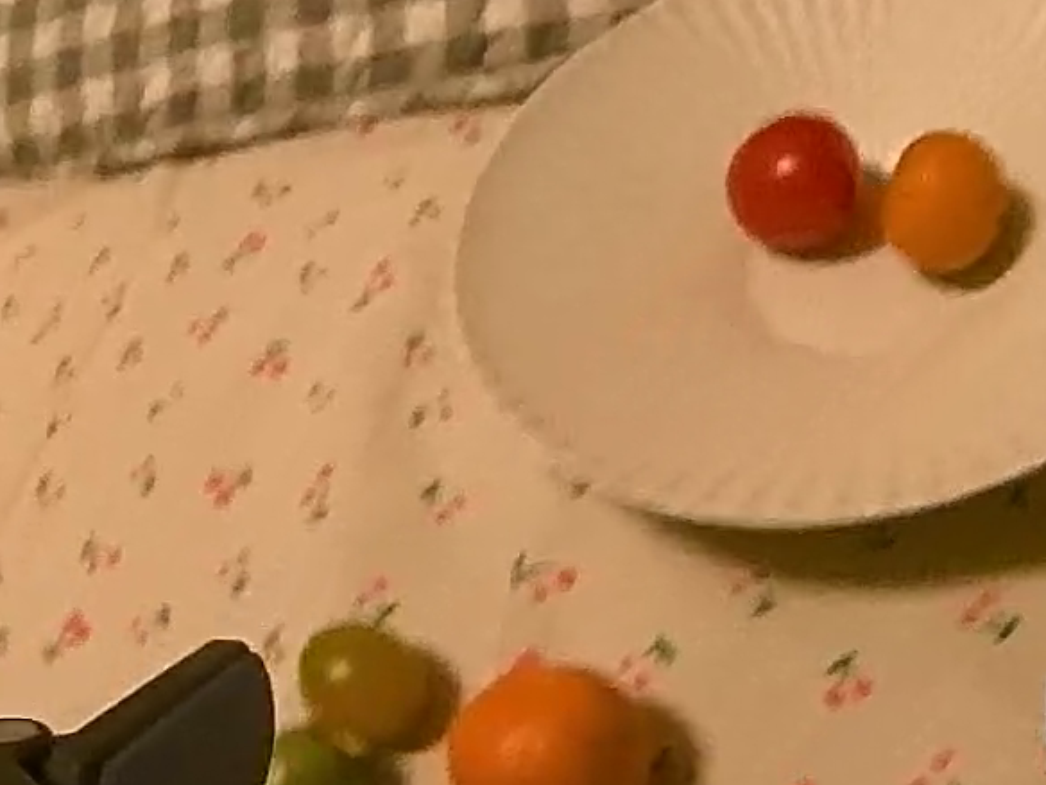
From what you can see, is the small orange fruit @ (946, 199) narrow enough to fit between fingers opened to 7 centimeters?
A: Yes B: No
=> A
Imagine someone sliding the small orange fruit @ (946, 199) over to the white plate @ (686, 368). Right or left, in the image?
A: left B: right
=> A
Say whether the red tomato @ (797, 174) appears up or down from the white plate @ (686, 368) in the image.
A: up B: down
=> A
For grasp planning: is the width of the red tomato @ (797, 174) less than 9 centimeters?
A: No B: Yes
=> B
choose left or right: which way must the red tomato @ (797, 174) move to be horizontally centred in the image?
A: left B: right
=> A
